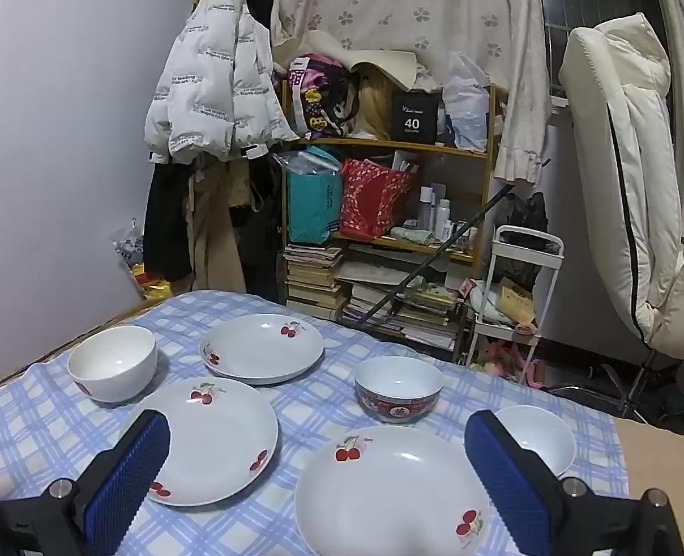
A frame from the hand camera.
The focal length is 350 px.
Prompt: Would you say the surface at x=191, y=554 sits under 10 centimetres away from the camera? (Y/N)
Response: N

Prompt: Determine the additional camera distance of the surface at x=449, y=36 over the surface at x=249, y=309. Use centimetres.
Response: 34.5 centimetres

Prompt: Please give distance of the surface at x=92, y=149 from the surface at x=249, y=309. Use centimetres.
Response: 100.2 centimetres

Prompt: What's the camera's distance to the surface at x=329, y=313? Use centimetres.
Response: 127.8 centimetres

Prompt: How far would I have to move to get from the surface at x=247, y=207 to the surface at x=191, y=554 in a straight line? Use centimetres.
Response: 120.8 centimetres

